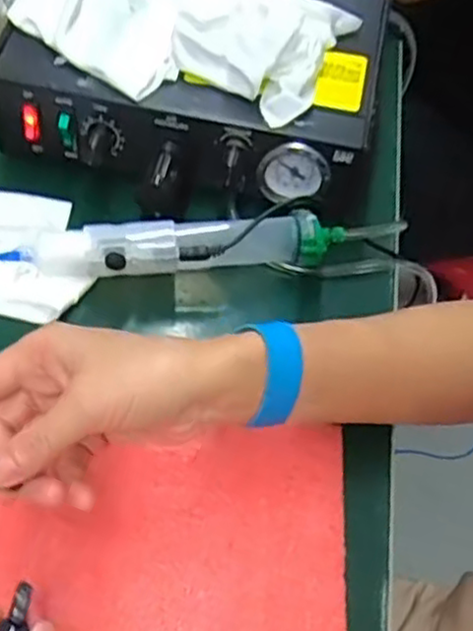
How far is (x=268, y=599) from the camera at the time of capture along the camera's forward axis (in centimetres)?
31.8

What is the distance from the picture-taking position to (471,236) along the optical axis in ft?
3.125

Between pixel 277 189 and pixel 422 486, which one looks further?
pixel 422 486

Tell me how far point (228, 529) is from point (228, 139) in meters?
0.236

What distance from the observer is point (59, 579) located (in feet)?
1.020

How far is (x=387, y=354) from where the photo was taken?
340 mm

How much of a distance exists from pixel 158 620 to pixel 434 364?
182 mm

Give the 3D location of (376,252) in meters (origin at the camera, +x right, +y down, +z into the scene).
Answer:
(0.087, -0.035, 0.464)

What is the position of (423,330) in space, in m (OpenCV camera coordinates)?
(0.088, 0.010, 0.343)

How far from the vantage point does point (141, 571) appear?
12.54 inches

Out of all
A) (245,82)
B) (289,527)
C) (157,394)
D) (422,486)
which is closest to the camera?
(157,394)

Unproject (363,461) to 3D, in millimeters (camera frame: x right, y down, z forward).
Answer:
(69, 80, 372)

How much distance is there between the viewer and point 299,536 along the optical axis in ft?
1.118

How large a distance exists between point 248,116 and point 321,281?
0.345ft

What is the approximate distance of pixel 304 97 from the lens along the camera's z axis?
1.474 ft

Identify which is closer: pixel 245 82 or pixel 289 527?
pixel 289 527

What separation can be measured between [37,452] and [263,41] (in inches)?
11.15

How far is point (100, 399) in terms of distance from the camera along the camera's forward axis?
0.907ft

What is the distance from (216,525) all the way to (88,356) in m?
0.116

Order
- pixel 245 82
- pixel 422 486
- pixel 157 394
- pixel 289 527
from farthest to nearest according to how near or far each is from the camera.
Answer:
pixel 422 486 → pixel 245 82 → pixel 289 527 → pixel 157 394

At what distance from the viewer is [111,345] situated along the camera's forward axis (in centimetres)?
28.7

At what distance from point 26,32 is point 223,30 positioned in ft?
0.404
